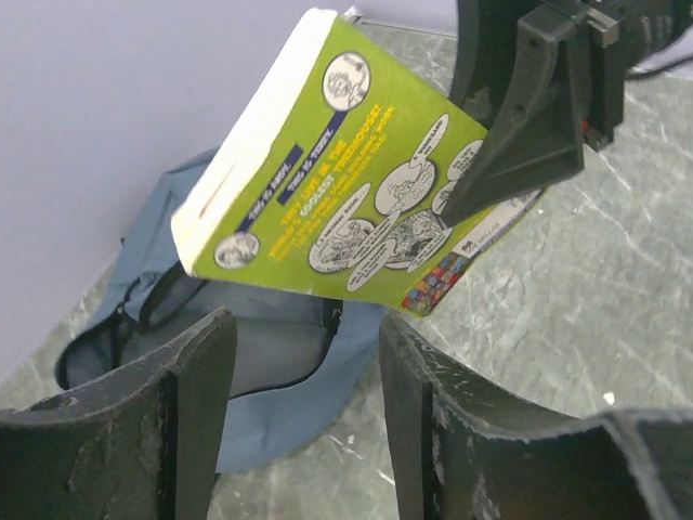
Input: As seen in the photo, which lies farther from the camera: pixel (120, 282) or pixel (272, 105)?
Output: Pixel (120, 282).
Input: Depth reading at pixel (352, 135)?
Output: 20.8 cm.
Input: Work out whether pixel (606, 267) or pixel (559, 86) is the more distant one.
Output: Pixel (606, 267).
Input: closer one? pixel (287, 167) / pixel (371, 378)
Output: Pixel (287, 167).
